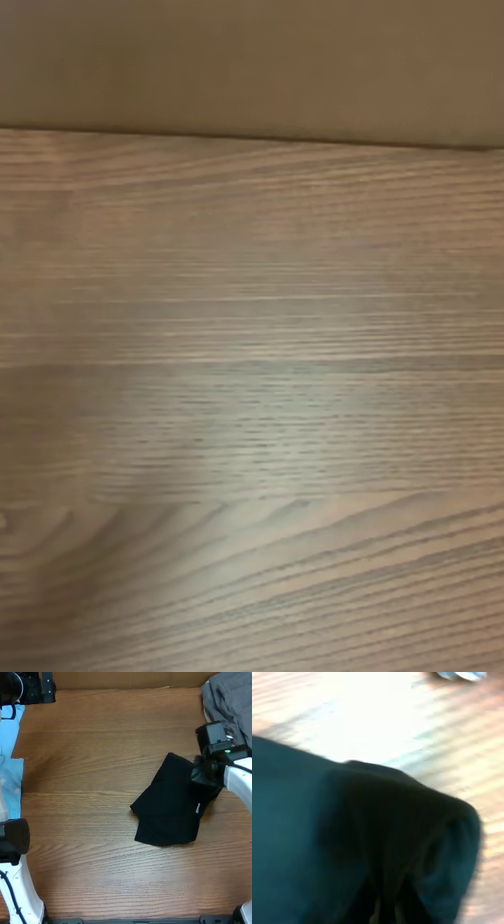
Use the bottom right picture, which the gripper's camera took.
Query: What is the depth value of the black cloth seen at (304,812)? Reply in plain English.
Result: Approximately 6.6 in.
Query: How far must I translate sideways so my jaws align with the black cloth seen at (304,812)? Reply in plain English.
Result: I'd say 2.4 in to the left.
